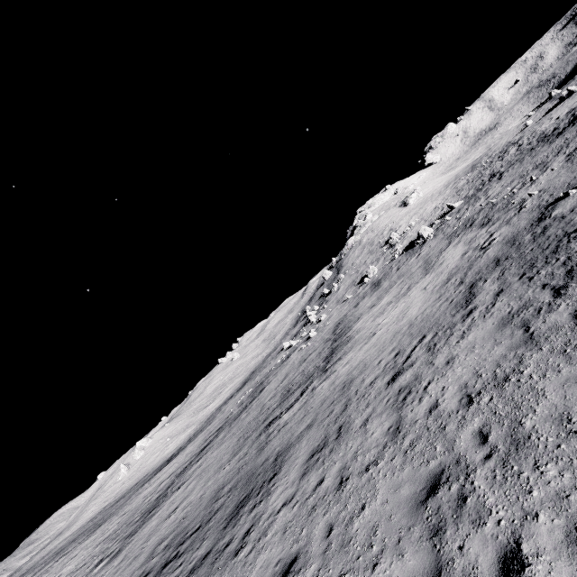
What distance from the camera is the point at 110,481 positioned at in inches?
2576

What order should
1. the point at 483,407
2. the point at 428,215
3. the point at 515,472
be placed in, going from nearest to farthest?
the point at 515,472 → the point at 483,407 → the point at 428,215

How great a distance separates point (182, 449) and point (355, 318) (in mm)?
35692

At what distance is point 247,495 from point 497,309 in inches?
471

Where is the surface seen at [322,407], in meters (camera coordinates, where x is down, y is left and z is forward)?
(5.83, -1.65, 14.08)

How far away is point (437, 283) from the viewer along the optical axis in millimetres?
17578

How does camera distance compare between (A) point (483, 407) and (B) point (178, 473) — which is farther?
(B) point (178, 473)

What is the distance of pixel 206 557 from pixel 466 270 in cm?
1729

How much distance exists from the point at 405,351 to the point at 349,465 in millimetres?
5847

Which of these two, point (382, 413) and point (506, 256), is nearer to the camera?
point (382, 413)

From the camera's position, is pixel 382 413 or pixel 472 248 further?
pixel 472 248

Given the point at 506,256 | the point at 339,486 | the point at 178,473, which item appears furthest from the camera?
the point at 178,473

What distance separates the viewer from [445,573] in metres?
4.29

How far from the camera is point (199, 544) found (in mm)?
11391

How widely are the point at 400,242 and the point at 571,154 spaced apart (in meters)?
30.4

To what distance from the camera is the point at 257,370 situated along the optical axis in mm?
64625

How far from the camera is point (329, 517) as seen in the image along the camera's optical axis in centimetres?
716

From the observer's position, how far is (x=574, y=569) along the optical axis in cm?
335

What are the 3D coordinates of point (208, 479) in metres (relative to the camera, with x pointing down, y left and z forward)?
(12.11, 5.07, 18.33)

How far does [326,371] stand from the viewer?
752 inches

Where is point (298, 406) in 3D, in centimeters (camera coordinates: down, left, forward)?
(702, -62, 1722)

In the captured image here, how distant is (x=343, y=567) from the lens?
18.6ft

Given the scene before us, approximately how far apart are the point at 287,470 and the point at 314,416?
320 cm
